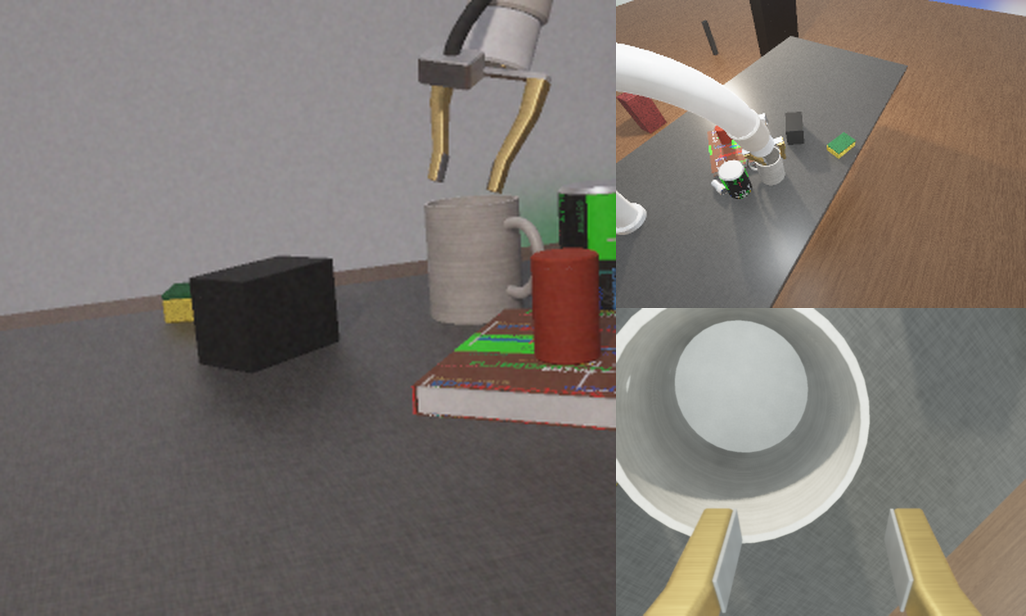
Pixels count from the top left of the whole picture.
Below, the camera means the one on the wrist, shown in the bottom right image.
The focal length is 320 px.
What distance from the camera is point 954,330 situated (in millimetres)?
211

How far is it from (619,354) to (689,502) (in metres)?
0.056

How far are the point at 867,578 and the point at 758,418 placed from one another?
6.26 inches

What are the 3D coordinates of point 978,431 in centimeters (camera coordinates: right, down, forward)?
(11.8, -2.3, 24.1)

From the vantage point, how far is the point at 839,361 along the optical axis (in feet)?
0.359

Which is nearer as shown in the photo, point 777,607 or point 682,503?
point 682,503

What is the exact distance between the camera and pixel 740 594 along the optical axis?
24.1 cm

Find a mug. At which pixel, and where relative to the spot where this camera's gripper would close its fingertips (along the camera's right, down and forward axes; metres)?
(737, 416), offset (-0.048, -0.048, 0.089)

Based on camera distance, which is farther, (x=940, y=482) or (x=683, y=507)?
(x=940, y=482)

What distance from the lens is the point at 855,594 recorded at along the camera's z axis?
266 mm

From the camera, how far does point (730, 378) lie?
18.7cm

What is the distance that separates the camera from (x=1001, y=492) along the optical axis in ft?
0.869

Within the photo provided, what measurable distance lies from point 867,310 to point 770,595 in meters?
0.212

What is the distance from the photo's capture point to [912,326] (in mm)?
204

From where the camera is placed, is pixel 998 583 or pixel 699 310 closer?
pixel 699 310

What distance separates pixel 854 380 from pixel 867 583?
0.679 feet

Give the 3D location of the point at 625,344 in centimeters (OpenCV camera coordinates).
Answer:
(-5.2, -3.1, 8.6)

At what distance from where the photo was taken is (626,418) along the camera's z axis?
10.6cm
